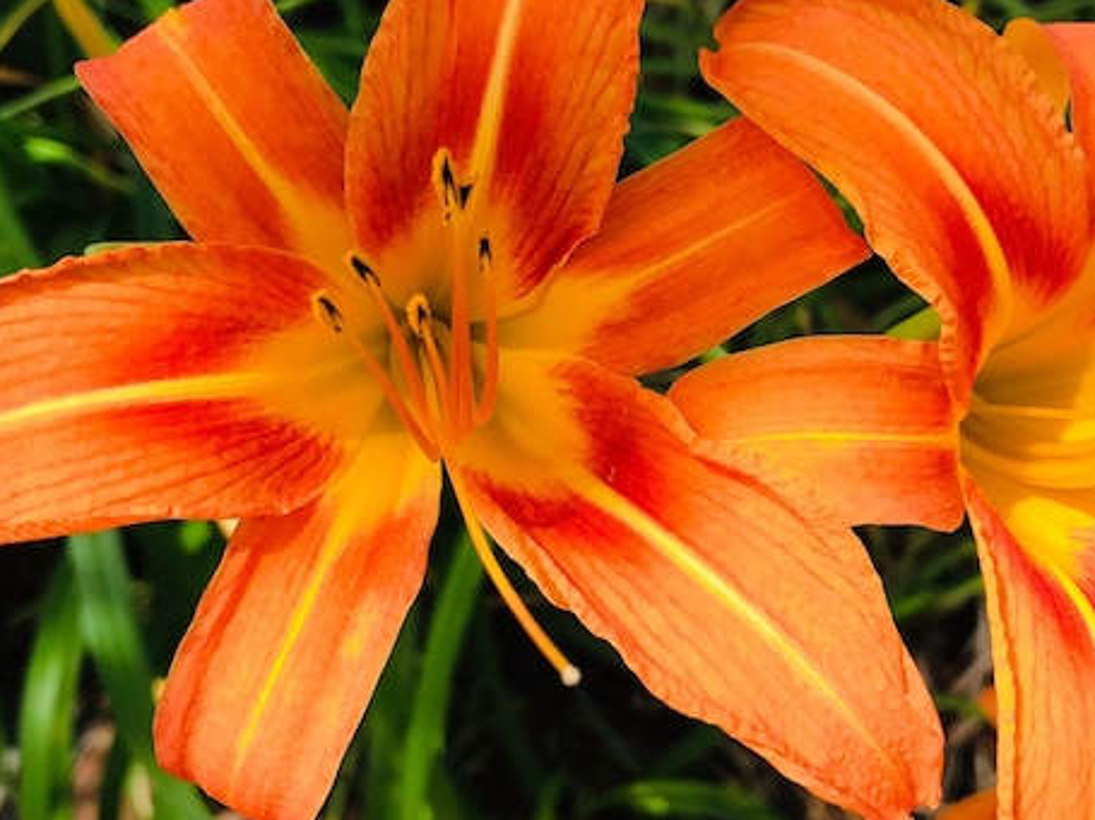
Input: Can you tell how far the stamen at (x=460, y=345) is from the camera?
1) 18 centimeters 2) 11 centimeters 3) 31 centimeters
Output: 1) 18 centimeters
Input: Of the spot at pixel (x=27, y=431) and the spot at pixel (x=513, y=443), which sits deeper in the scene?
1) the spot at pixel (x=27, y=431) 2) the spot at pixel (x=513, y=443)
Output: 2) the spot at pixel (x=513, y=443)
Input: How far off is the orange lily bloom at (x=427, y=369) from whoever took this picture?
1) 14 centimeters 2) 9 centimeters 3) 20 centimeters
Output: 3) 20 centimeters
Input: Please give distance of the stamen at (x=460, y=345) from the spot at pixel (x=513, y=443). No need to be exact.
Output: 2 centimeters
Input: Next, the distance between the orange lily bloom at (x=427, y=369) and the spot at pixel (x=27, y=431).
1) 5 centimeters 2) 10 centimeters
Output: 1) 5 centimeters
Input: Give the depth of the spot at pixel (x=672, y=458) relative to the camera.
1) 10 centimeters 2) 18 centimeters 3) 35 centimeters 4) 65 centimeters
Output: 2) 18 centimeters
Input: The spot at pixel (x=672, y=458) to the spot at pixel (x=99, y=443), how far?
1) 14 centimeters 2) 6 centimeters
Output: 2) 6 centimeters
